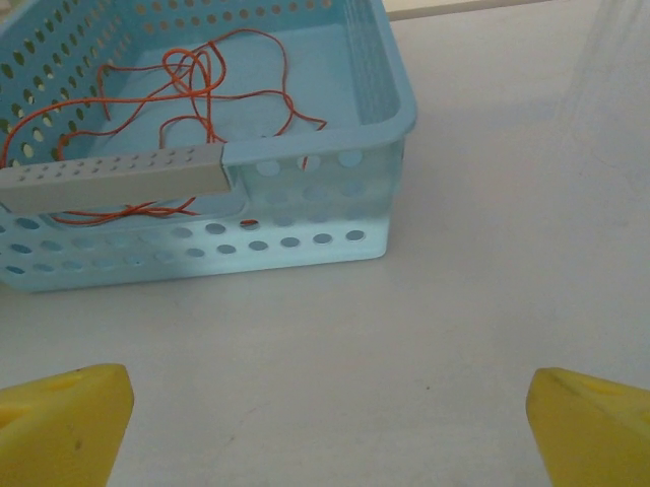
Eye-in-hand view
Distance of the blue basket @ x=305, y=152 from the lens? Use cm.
12.7
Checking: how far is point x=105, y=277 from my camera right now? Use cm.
19.2
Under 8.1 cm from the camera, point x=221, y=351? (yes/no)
No
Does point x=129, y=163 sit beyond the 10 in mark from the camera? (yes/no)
No
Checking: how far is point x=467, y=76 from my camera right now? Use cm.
29.5
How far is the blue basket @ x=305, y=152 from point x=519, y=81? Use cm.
23.1
